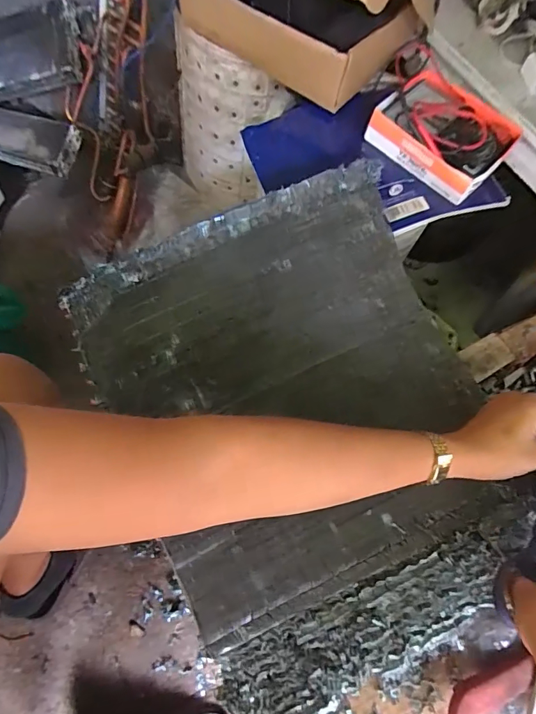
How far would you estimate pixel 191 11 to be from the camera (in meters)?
0.654

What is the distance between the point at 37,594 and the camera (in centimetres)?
55.7

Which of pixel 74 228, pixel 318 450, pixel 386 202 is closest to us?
pixel 318 450

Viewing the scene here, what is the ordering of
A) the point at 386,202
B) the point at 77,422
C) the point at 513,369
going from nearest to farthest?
the point at 77,422 < the point at 513,369 < the point at 386,202

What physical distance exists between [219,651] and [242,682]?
0.034m

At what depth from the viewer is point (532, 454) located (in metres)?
0.379

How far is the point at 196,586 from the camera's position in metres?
0.372

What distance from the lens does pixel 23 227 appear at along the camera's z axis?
3.131 ft

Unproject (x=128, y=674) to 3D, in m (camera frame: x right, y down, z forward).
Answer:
(-0.212, 0.484, 0.594)

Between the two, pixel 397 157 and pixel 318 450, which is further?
pixel 397 157

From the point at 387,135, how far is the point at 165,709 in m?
0.853

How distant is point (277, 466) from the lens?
0.316 m

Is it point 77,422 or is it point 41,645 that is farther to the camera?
point 41,645

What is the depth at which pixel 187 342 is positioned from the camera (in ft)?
1.504

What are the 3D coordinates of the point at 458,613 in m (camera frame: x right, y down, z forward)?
(0.174, 0.235, 0.375)

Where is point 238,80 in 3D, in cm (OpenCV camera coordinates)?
(-4.6, -39.8, 69.2)

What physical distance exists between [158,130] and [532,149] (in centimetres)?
58.9

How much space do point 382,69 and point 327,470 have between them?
23.43 inches

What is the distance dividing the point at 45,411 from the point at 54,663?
1.929ft

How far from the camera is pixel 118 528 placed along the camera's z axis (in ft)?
0.863

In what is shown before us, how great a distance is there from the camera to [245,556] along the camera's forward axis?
38.5cm

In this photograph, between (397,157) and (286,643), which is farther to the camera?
(397,157)

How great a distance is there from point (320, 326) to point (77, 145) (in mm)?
549
